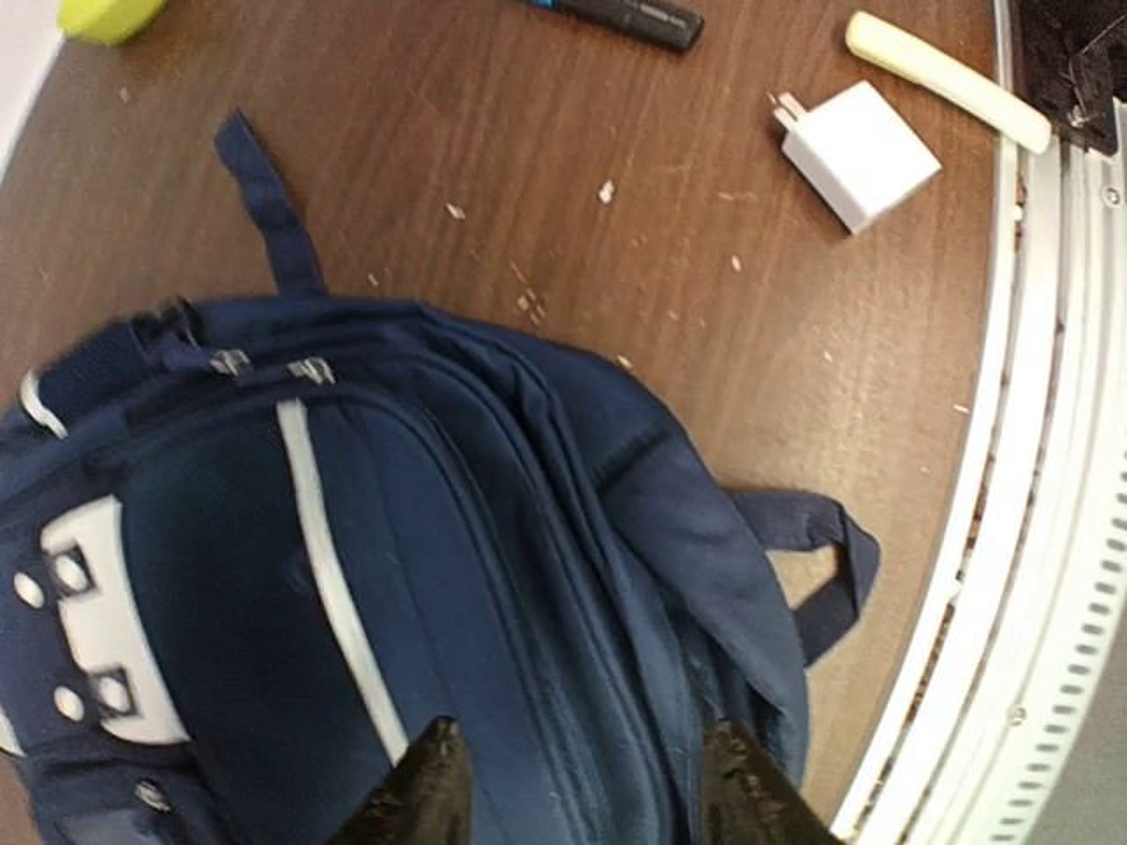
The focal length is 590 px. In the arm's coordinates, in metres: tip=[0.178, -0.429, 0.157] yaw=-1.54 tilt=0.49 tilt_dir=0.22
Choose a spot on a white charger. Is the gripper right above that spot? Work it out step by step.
White charger: pixel (854, 148)
Spot straight below the gripper: (611, 630)
Offset right in the image: about 0.101 m
Offset up in the image: about 0.180 m
Image right, in the arm's axes = (cos(yaw), sin(yaw)) = (cos(-1.54), sin(-1.54)) = (0.031, -1.000)
Image up, in the arm's axes = (-sin(yaw), cos(yaw)) = (1.000, 0.031)
Move = offset right * image right + offset up * image up = 0.101 * (0.031, -1.000) + 0.180 * (1.000, 0.031) = (0.183, -0.095) m
New position = tip + move = (0.178, -0.429) + (0.183, -0.095) = (0.361, -0.524) m
Length of the move = sqrt(0.183^2 + (-0.095)^2) = 0.206 m
Lined up (within 0.02 m)? 0.206 >= 0.02, so no
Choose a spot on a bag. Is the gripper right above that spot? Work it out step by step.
Bag: pixel (310, 523)
Spot straight below the gripper: (611, 630)
Offset right in the image: about -0.098 m
Offset up in the image: about 0.030 m
Image right, in the arm's axes = (cos(yaw), sin(yaw)) = (cos(-1.54), sin(-1.54)) = (0.031, -1.000)
Image up, in the arm's axes = (-sin(yaw), cos(yaw)) = (1.000, 0.031)
Move = offset right * image right + offset up * image up = -0.098 * (0.031, -1.000) + 0.030 * (1.000, 0.031) = (0.027, 0.099) m
New position = tip + move = (0.178, -0.429) + (0.027, 0.099) = (0.205, -0.330) m
Length of the move = sqrt(0.027^2 + 0.099^2) = 0.103 m
Lined up (within 0.02 m)? 0.103 >= 0.02, so no
